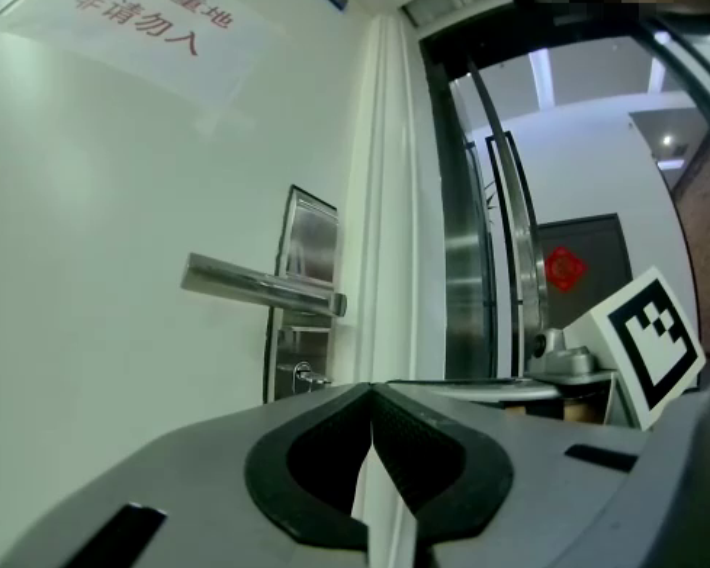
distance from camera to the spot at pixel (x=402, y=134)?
Approx. 36cm
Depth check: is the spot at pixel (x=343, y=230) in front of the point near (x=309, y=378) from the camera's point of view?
No
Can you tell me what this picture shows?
A gripper with dark fingers faces a pale door with a metal lever handle and a sign in red Chinese characters, while a bright indoor area with a dark door and a black-and-white marker is visible to the right.
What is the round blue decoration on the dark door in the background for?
It's red and diamond-shaped, probably a festive decoration.
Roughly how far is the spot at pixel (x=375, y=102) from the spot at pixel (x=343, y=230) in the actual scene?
Approx. 28cm
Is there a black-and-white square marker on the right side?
Yes, on a tilted white panel.
